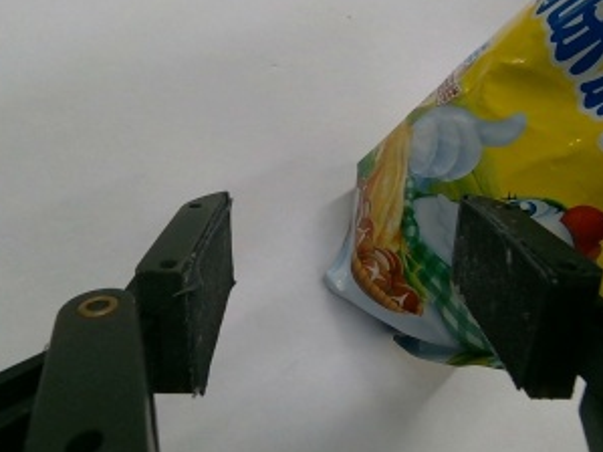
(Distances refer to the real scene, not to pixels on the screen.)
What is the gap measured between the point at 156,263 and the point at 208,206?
0.027 m

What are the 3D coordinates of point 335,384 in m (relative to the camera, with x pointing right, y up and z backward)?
(0.013, -0.062, -0.171)

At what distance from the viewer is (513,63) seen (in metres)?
0.125

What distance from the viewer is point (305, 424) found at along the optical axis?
0.162 metres

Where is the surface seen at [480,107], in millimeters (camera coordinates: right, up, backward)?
(54, 35, -130)

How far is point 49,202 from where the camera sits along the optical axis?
16.5cm

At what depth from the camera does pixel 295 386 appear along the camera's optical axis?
0.545 ft

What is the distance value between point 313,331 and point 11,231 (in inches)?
4.69

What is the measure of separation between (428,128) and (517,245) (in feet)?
0.241

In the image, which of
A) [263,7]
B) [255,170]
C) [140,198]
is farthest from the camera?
[263,7]

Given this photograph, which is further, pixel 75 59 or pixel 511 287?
pixel 75 59

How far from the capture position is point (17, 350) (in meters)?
0.143

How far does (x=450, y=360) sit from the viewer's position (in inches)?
5.89

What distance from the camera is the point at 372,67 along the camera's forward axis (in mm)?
252

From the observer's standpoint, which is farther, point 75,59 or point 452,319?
point 75,59

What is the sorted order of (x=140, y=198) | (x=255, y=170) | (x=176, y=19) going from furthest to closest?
1. (x=176, y=19)
2. (x=255, y=170)
3. (x=140, y=198)

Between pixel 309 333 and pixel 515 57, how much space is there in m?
0.120

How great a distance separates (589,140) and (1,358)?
186 millimetres

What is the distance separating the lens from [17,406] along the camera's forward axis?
0.211ft

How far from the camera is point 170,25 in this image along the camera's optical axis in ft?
0.713

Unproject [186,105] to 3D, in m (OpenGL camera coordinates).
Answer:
(-0.053, 0.056, -0.202)

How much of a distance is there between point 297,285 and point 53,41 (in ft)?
0.503

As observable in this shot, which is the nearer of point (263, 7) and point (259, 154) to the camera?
point (259, 154)
